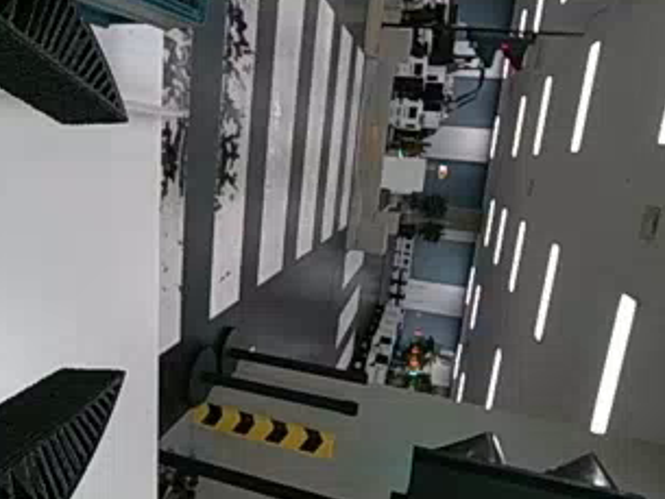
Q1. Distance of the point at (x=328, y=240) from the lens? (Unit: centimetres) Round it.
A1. approximately 555 cm

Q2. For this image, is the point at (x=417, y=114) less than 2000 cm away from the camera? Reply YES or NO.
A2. YES

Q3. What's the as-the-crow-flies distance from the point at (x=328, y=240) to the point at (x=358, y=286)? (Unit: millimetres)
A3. approximately 3455 mm

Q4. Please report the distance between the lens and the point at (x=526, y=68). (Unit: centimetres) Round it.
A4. approximately 1022 cm

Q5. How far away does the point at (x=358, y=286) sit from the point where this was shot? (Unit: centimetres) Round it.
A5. approximately 887 cm

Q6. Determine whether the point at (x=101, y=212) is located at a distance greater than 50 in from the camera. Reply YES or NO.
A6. NO

